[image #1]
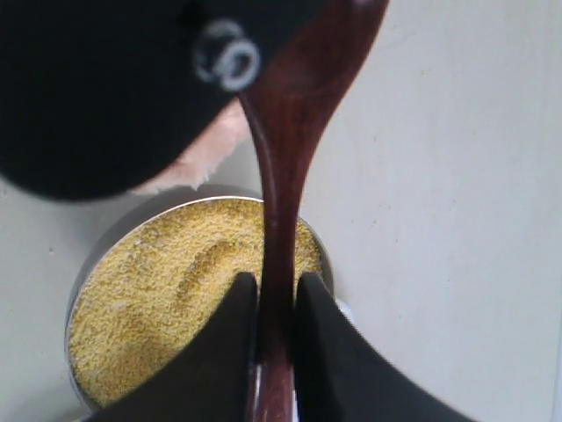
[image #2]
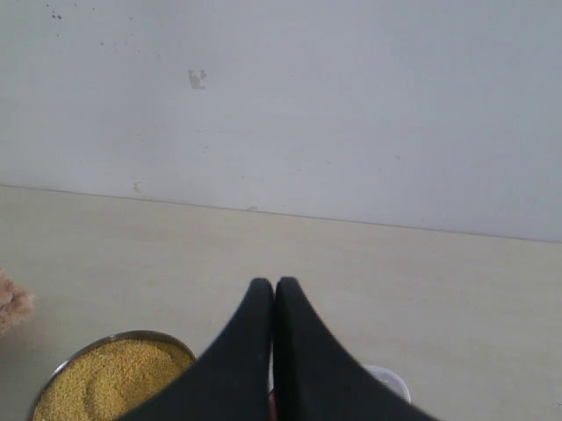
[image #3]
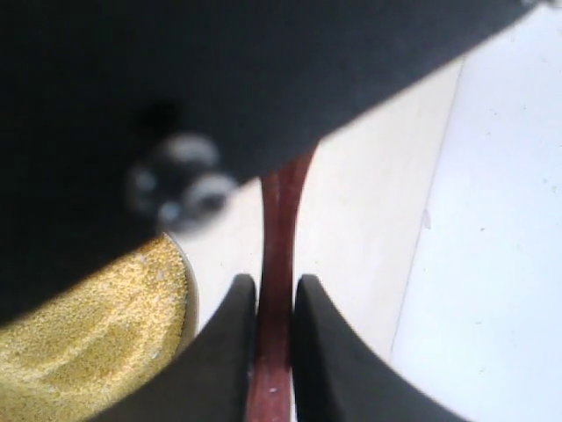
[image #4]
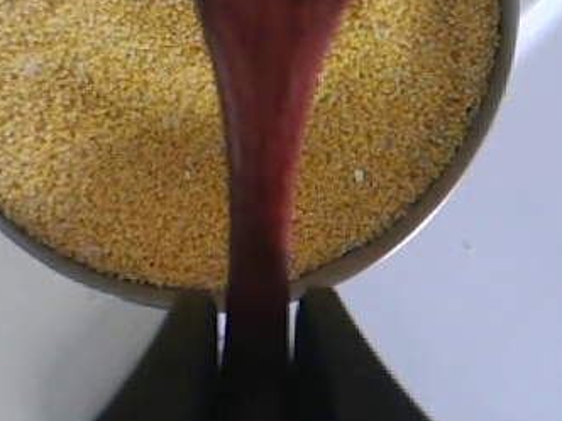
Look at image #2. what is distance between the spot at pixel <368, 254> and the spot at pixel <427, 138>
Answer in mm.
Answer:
Approximately 186mm.
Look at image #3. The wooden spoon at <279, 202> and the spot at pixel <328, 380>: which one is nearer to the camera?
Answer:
The spot at pixel <328, 380>.
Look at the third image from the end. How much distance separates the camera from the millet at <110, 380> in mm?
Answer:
Approximately 414mm.
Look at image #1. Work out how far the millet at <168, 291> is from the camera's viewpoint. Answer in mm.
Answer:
Approximately 231mm.
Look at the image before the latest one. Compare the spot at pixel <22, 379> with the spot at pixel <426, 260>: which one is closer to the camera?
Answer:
The spot at pixel <22, 379>.
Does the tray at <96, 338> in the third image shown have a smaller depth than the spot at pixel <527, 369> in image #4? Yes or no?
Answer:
Yes.
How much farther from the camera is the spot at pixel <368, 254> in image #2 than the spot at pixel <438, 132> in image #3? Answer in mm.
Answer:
173mm.
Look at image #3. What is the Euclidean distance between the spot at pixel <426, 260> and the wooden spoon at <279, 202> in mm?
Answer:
Approximately 443mm.
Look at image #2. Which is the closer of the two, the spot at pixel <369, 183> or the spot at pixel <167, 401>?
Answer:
The spot at pixel <167, 401>.
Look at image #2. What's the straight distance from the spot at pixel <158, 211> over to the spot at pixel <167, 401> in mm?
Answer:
Approximately 736mm.
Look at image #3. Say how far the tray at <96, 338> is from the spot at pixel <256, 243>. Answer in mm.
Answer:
Approximately 152mm.
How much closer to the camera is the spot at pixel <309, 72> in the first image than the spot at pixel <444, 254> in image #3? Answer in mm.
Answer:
389mm.
